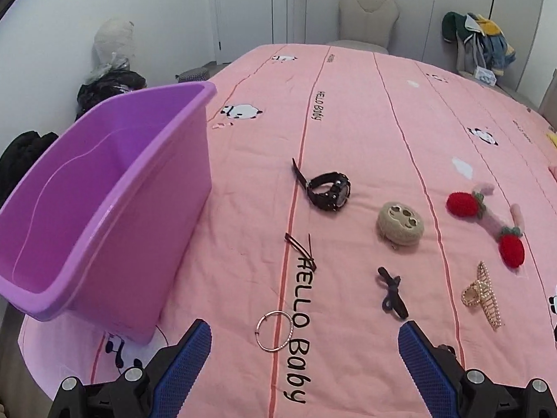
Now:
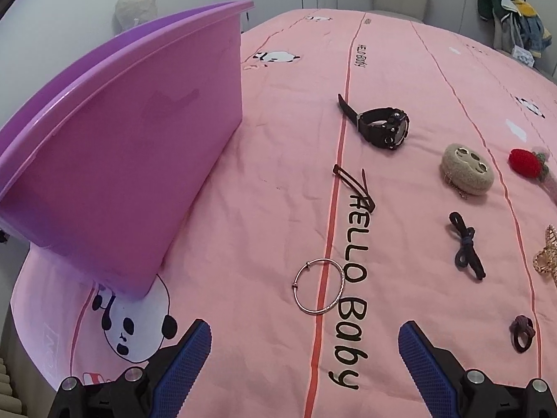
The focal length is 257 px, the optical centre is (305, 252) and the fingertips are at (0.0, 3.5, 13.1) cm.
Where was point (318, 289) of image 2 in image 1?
[274, 333]
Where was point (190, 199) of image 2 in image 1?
[175, 266]
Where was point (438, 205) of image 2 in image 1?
[371, 260]
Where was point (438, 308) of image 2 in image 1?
[367, 345]
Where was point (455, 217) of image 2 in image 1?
[382, 270]
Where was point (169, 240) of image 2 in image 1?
[163, 299]
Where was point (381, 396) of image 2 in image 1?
[322, 408]
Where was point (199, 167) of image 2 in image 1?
[180, 240]
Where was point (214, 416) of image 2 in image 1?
out of view
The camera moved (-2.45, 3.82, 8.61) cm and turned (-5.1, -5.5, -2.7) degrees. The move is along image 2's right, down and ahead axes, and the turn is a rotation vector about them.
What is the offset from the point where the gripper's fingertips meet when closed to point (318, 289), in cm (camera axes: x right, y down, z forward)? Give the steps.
Same point in image 1: (274, 333)
Lens distortion: too large to triangulate
Depth by eye ≈ 22.3 cm
Right of the camera = (x − centre x) × depth / focal length = (318 − 305) × 22.3 / 257 = 1.1 cm
Down from the camera = (y − centre y) × depth / focal length = (289 − 252) × 22.3 / 257 = 3.2 cm
From the fingertips = (right, down, depth) − fingertips = (1.1, 3.2, 22.3) − (0.0, 3.5, 13.1) = (1.1, -0.3, 9.2) cm
Is that point where the fingertips would close? no
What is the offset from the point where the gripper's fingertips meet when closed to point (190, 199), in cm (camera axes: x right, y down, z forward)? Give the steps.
Same point in image 1: (175, 266)
Lens distortion: too large to triangulate
Depth by eye ≈ 24.9 cm
Right of the camera ≈ -12.2 cm
Down from the camera ≈ -5.7 cm
From the fingertips = (right, down, depth) − fingertips = (-12.2, -5.7, 24.9) − (0.0, 3.5, 13.1) = (-12.2, -9.2, 11.8) cm
Is that point where the fingertips would close? no
